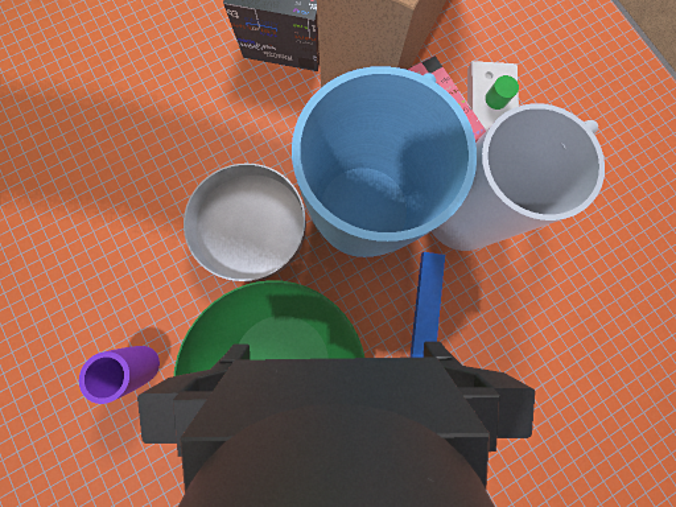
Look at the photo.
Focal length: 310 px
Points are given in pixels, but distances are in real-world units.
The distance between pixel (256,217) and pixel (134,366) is 13.4 centimeters.
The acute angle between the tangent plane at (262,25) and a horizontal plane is 90°.
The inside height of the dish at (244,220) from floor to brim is 1.7 centimeters.
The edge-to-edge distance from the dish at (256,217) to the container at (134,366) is 7.4 centimeters.
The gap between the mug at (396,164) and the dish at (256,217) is 0.5 centimeters.
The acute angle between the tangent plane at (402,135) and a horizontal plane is 87°.
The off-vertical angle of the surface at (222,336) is 42°.
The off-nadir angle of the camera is 9°.
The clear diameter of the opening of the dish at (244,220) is 8.9 centimeters.
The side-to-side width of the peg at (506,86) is 2.0 centimeters.
